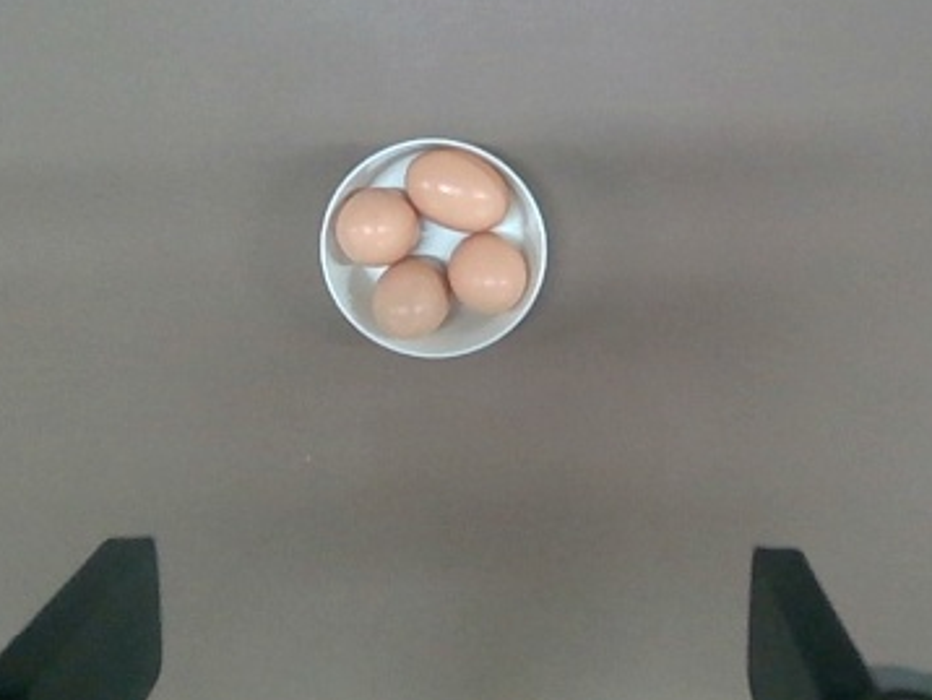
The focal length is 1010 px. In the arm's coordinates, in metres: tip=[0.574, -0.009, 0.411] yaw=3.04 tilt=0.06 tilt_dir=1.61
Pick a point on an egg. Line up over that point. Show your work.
Egg: pixel (456, 186)
Spot straight below the gripper: (496, 189)
Offset right in the image ~ -0.020 m
Offset up in the image ~ 0.003 m
Image right, in the arm's axes = (cos(yaw), sin(yaw)) = (cos(3.04), sin(3.04)) = (-0.995, 0.101)
Image up, in the arm's axes = (-sin(yaw), cos(yaw)) = (-0.101, -0.995)
Move = offset right * image right + offset up * image up = -0.020 * (-0.995, 0.101) + 0.003 * (-0.101, -0.995) = (0.020, -0.005) m
Goal = tip + move = (0.574, -0.009) + (0.020, -0.005) = (0.594, -0.014) m
Length of the move = sqrt(0.020**2 + (-0.005)**2) = 0.021 m
Already lined up (within 0.02 m)? 0.021 >= 0.02, so no
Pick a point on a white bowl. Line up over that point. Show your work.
White bowl: pixel (467, 329)
Spot straight below the gripper: (496, 189)
Offset right in the image ~ -0.017 m
Offset up in the image ~ -0.078 m
Image right, in the arm's axes = (cos(yaw), sin(yaw)) = (cos(3.04), sin(3.04)) = (-0.995, 0.101)
Image up, in the arm's axes = (-sin(yaw), cos(yaw)) = (-0.101, -0.995)
Move = offset right * image right + offset up * image up = -0.017 * (-0.995, 0.101) + (-0.078) * (-0.101, -0.995) = (0.025, 0.076) m
Goal = tip + move = (0.574, -0.009) + (0.025, 0.076) = (0.599, 0.067) m
Length of the move = sqrt(0.025**2 + 0.076**2) = 0.080 m
Already lined up (within 0.02 m)? 0.080 >= 0.02, so no
